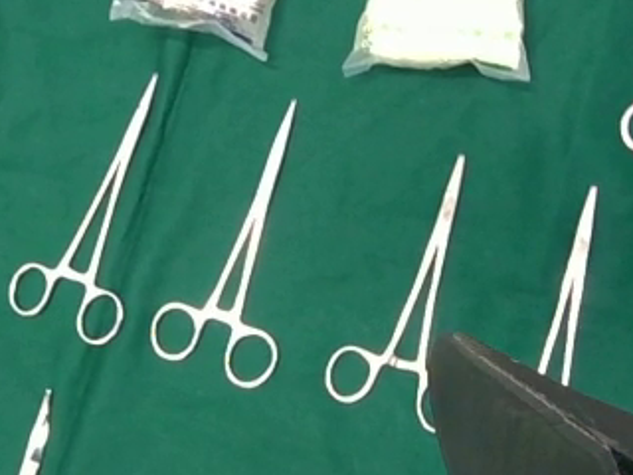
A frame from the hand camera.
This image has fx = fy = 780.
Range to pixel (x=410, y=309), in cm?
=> 40.5 cm
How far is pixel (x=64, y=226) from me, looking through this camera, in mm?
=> 442 mm
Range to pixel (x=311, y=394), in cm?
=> 40.5 cm
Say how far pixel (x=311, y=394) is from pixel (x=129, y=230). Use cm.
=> 13.7 cm
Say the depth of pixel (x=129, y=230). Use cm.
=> 43.6 cm
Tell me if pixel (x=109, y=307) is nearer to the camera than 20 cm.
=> no
